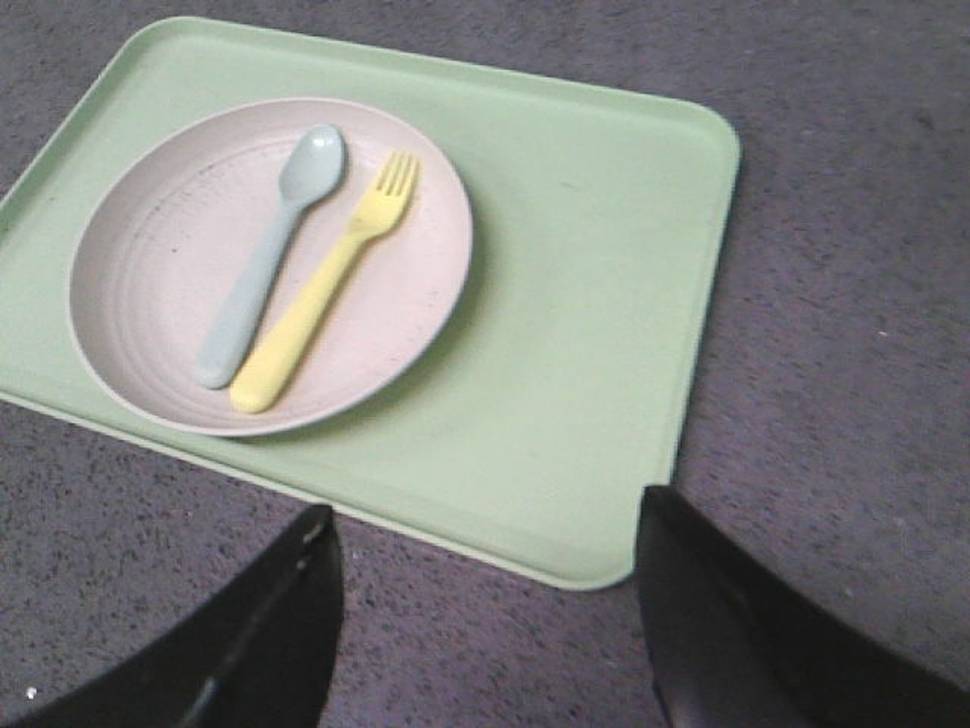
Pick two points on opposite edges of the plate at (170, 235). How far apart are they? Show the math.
Physical span ≈ 19.9 cm
Opposite edges: (84, 359), (456, 173)
Span in pixels = √((456 - 84)² + (359 - 173)²) = 416 px
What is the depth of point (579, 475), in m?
0.324
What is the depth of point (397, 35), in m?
0.482
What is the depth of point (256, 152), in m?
0.435
